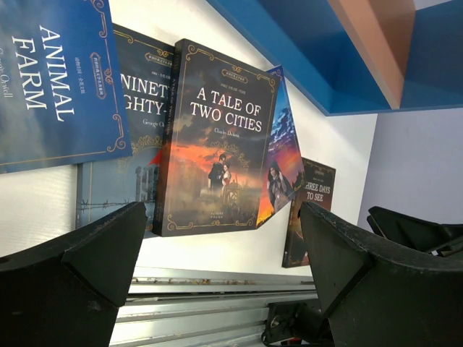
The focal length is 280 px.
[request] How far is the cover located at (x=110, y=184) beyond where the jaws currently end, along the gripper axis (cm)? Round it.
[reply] About 8cm.
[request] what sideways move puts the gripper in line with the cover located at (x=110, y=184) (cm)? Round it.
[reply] Approximately 11cm to the left.
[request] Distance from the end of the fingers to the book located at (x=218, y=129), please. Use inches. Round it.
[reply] roughly 7in
